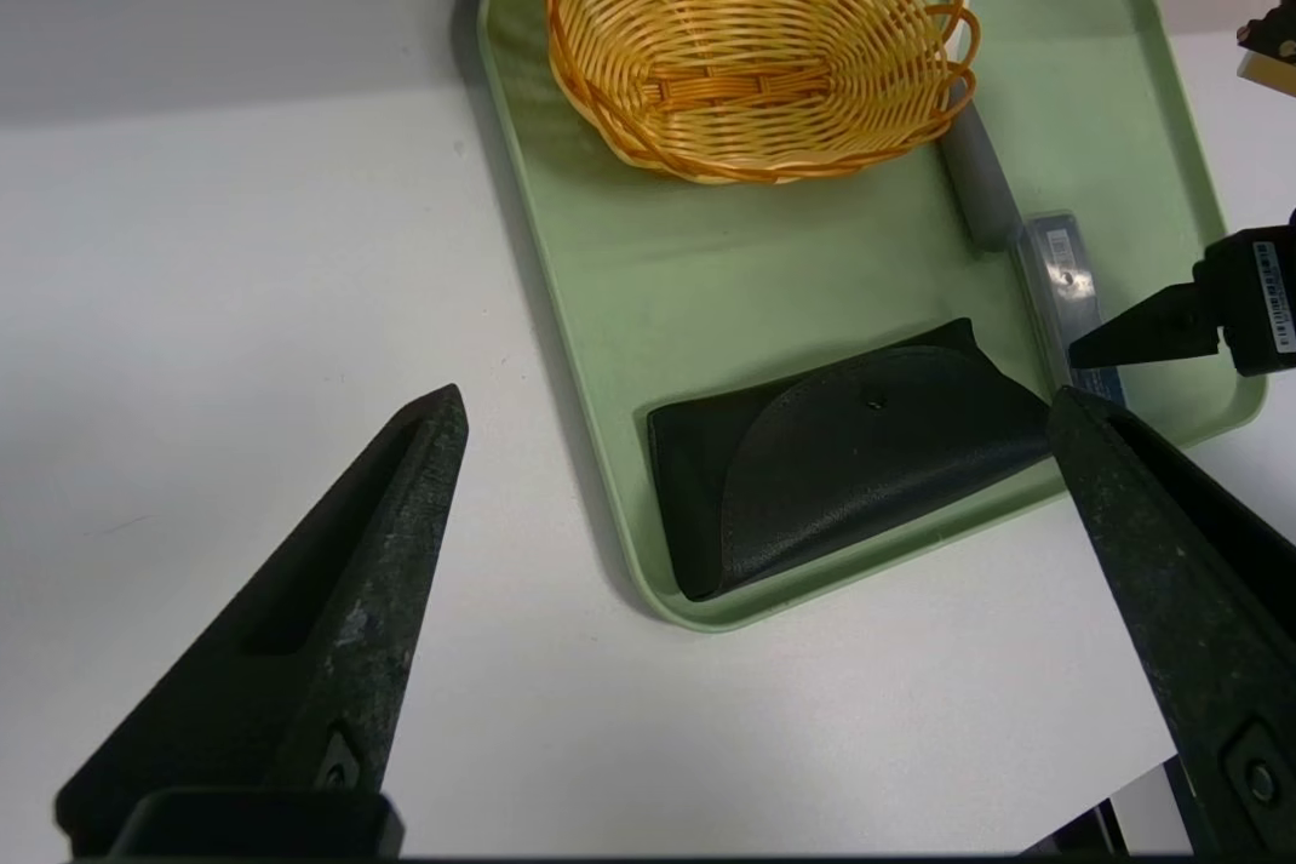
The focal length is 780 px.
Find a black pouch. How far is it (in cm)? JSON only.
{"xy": [815, 458], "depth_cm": 28.3}
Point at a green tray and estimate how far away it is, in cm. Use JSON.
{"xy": [723, 286], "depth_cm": 31.9}
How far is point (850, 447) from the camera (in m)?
0.29
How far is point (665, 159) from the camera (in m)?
0.26
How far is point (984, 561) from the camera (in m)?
0.35
